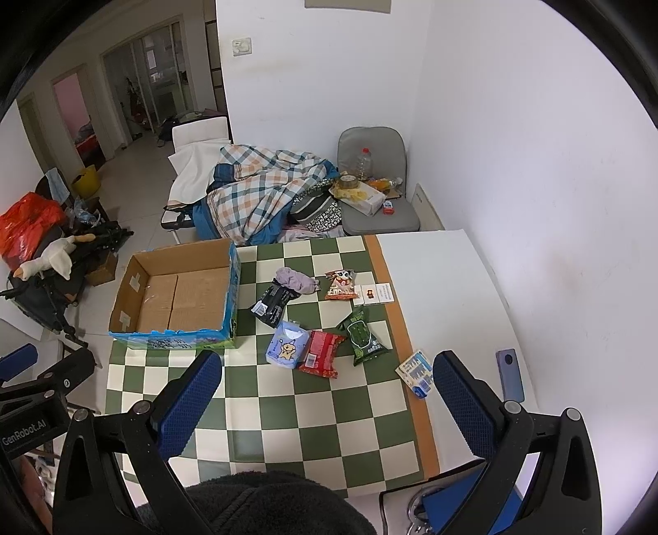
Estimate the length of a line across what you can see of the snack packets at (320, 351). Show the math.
Actual size: about 9.8 cm
Endpoints: (316, 375), (325, 331)
Apparent size = sqrt((325 - 316)^2 + (375 - 331)^2) = 45 px
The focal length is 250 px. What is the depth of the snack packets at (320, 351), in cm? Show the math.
Depth = focal length * actual size / apparent size = 250 * 9.8 / 45 = 54.4 cm
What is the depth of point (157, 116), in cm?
288.4
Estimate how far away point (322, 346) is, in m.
0.53
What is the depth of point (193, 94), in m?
2.68
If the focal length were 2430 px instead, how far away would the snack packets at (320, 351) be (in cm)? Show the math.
Depth = focal length * actual size / apparent size = 2430 * 9.8 / 45 = 529.2 cm
